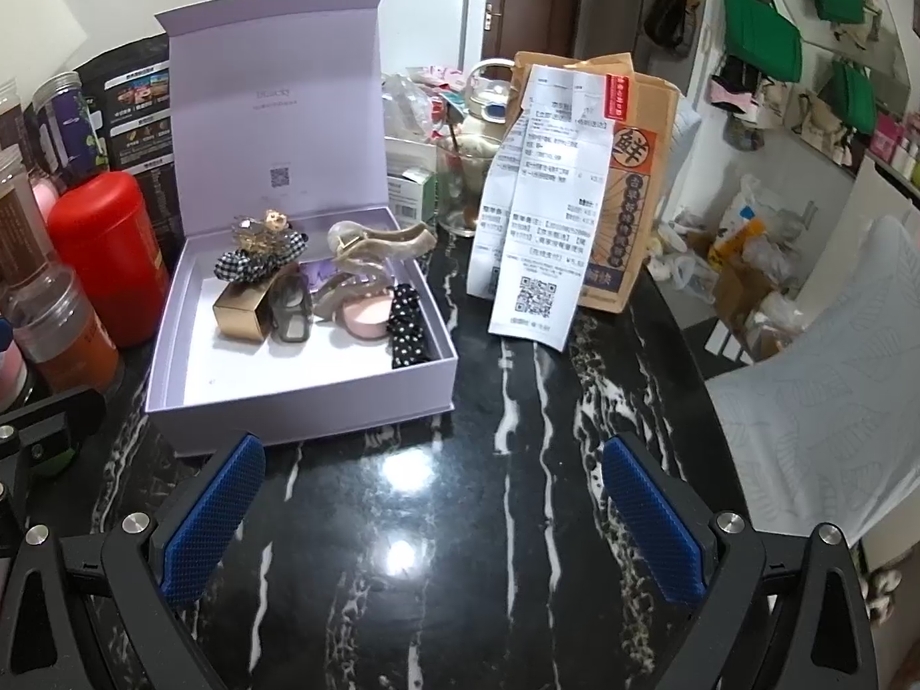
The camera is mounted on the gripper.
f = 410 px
Panning which way, left or right, would be sensible if you want the red canister centred in the shot? Answer: left
For someone standing across from the camera and looking straight back at it, is the red canister to the left or right of the pink round compact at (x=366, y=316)? Answer: right
Suppose someone pokes the lilac gift box at (x=276, y=96) so it slides left in the picture; does it go toward the centre or away from the centre of the frame? Answer: away from the centre
